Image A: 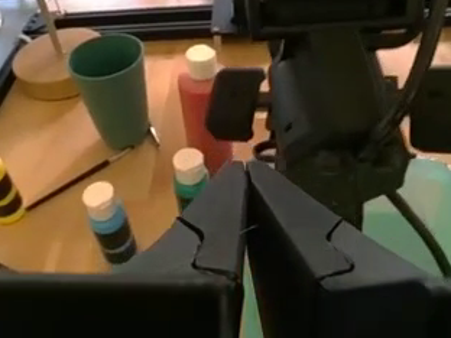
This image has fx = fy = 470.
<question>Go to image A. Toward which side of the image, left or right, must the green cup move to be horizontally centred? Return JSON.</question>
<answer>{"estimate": "right"}</answer>
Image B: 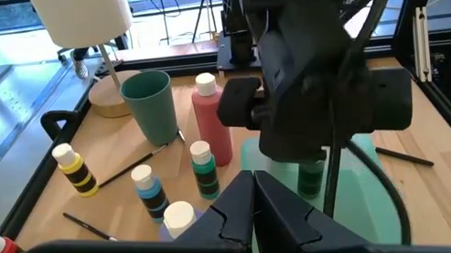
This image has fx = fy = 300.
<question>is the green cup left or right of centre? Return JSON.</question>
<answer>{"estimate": "left"}</answer>
